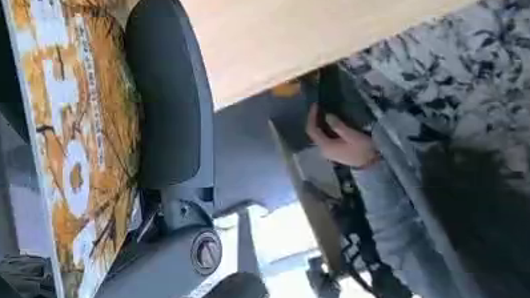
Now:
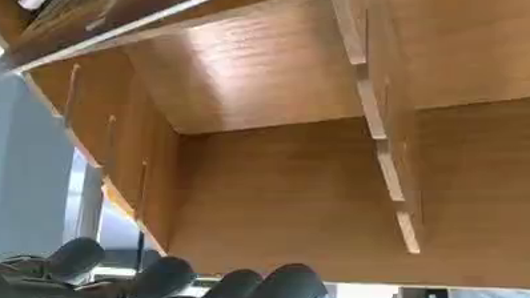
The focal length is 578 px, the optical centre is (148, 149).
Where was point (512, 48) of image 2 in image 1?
out of view
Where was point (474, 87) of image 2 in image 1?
out of view
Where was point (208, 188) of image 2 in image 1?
out of view
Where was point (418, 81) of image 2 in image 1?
out of view
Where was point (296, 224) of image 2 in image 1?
out of view
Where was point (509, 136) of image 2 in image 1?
out of view
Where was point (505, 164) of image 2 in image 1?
out of view
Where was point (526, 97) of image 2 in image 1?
out of view
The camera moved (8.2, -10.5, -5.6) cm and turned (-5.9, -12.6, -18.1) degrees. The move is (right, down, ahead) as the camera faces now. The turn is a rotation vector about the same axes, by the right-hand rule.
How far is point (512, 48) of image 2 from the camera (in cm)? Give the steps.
Same point in image 1: out of view, so can't triangulate
Estimated depth: about 17.3 cm
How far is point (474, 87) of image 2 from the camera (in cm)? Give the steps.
Same point in image 1: out of view, so can't triangulate
Estimated depth: about 18.8 cm
